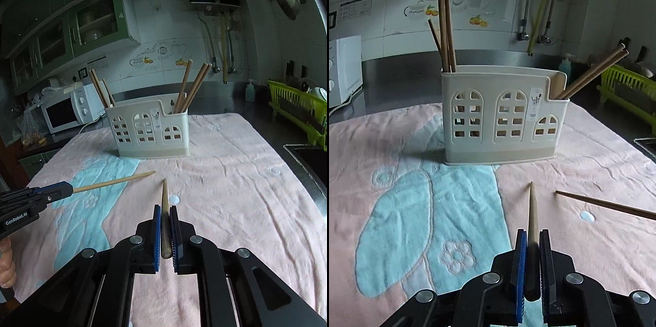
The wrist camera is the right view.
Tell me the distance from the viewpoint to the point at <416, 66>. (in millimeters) 946 millimeters
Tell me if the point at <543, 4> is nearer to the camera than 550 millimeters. no
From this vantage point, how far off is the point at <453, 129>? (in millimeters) 307 millimeters
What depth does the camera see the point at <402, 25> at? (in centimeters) 82.1 centimeters
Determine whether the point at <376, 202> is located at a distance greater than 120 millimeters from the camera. yes
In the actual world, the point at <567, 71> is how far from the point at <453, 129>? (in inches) 37.0 inches
